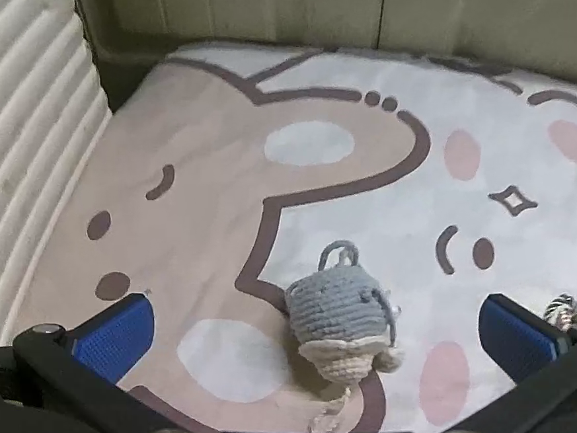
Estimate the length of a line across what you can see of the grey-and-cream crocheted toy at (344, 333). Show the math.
Actual size ~ 5.1 cm
Edge pixels: (297, 343), (396, 322)
Apparent size = sqrt((396 - 297)**2 + (343 - 322)**2) = 101 px
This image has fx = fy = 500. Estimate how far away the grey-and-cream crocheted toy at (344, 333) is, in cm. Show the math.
Depth = focal length * actual size / apparent size = 500 * 5.1 / 101 = 25.2 cm
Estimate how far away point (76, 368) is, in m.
0.078
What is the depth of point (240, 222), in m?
0.320
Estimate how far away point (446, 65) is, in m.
0.419
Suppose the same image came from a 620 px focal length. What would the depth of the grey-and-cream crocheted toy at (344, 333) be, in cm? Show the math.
Depth = focal length * actual size / apparent size = 620 * 5.1 / 101 = 31.3 cm
